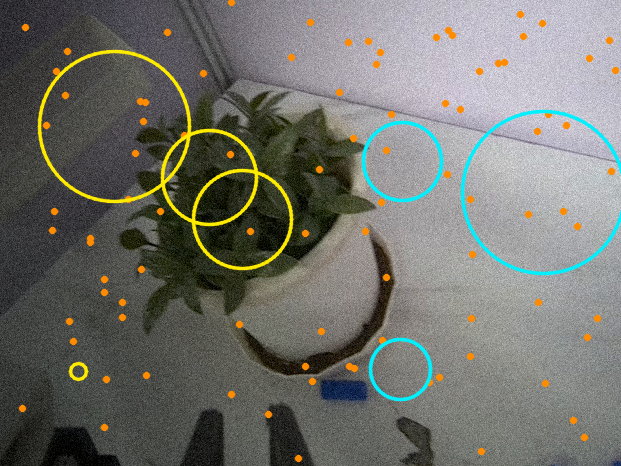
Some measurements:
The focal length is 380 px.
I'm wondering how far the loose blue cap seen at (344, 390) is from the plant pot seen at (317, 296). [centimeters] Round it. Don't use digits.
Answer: Nine centimetres
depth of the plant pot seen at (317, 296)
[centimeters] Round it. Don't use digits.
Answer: Twenty-five centimetres
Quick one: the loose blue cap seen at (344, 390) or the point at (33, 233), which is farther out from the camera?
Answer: The point at (33, 233)
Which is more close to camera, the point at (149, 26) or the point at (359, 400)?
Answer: The point at (359, 400)
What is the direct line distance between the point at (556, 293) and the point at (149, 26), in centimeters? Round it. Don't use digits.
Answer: Sixty-one centimetres
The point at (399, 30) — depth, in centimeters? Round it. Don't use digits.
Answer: Forty centimetres
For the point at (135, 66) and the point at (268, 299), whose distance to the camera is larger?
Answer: The point at (135, 66)
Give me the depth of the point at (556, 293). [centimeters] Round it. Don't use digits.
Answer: Thirty-one centimetres
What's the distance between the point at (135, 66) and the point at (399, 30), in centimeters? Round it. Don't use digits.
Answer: Thirty centimetres
